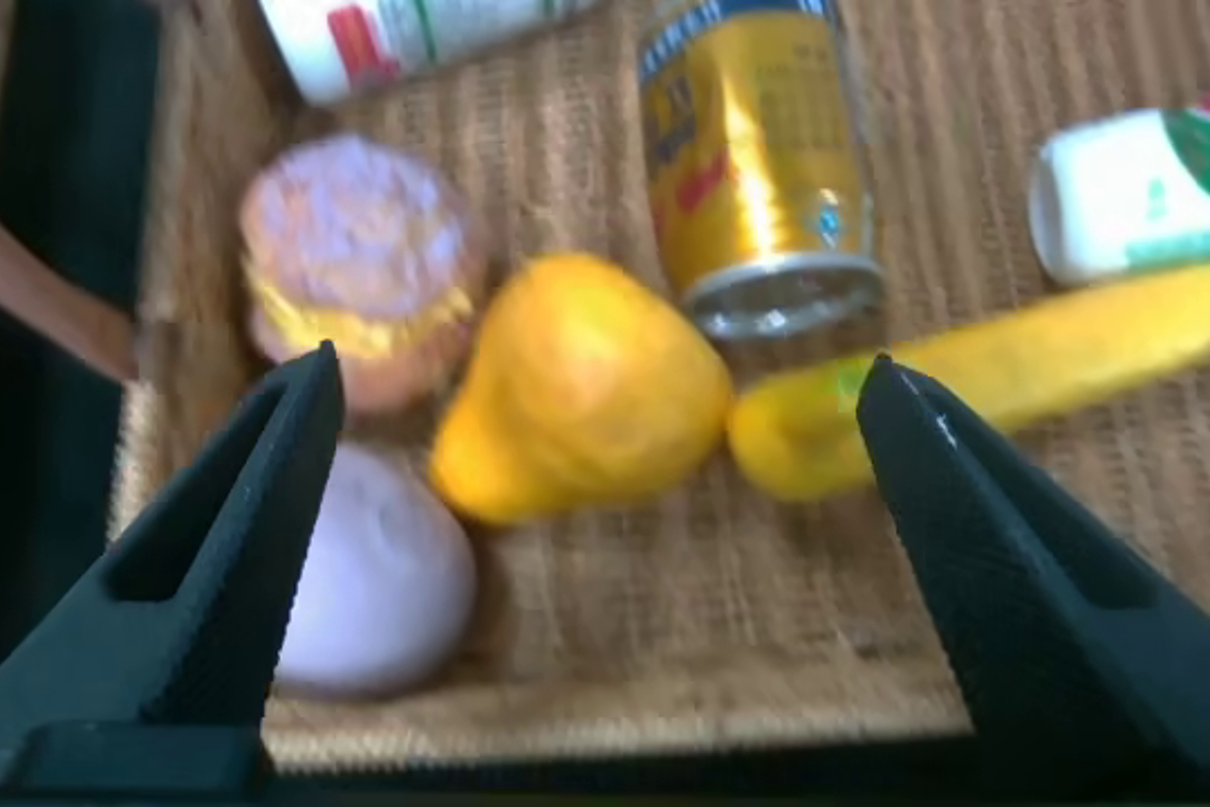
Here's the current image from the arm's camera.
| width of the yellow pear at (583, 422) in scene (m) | 0.068 |
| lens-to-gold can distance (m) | 0.195 |
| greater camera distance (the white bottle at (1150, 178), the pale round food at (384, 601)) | white bottle |
